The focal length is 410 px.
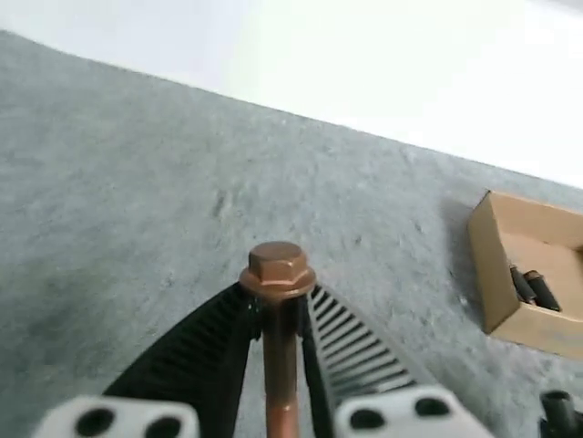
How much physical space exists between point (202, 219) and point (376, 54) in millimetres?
285

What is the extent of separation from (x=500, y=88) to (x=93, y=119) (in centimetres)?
48.0

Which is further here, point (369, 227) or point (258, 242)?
point (369, 227)

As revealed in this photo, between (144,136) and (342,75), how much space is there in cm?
25.0

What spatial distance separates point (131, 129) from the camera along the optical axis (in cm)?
47.6

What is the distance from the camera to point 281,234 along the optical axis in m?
0.409

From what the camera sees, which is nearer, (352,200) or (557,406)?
(557,406)

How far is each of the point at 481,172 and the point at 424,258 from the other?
19.4 centimetres

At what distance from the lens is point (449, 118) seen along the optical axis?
0.530m

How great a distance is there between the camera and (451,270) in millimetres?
417

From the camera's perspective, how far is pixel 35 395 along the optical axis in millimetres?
274

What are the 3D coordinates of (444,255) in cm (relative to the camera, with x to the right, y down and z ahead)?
(15.9, 3.7, 43.0)

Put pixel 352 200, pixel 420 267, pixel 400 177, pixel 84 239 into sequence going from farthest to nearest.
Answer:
pixel 400 177
pixel 352 200
pixel 420 267
pixel 84 239

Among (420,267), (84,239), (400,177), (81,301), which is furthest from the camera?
(400,177)

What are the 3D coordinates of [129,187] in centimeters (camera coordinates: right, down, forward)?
(-16.3, -3.3, 41.6)

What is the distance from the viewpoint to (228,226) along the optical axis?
40.3 centimetres

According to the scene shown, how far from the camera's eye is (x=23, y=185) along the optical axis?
1.288 feet

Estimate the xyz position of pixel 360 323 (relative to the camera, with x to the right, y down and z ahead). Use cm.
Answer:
(1.7, 2.6, 10.3)

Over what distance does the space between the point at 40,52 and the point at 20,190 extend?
0.856 feet

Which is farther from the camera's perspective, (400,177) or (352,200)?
(400,177)

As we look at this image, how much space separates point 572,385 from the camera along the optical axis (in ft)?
1.155

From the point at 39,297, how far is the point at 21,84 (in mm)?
311

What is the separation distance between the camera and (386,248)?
1.383ft
